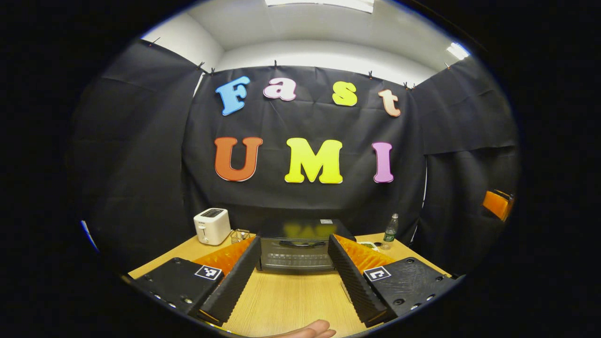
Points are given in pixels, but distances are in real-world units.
Prompt: Any idea how far the point at x=326, y=266 is from the point at x=312, y=262?
Response: ~5.1 centimeters

Prompt: Depth estimate for the point at x=297, y=160, please.
Response: ~83.0 centimeters

Prompt: Could you estimate how far the point at x=336, y=115 is from the camera?
Response: ~86.9 centimeters

Prompt: What's the camera depth reading for the point at x=374, y=167?
Response: ~81.7 centimeters

Prompt: Camera-to-point at x=312, y=262 range?
Response: ~39.4 centimeters

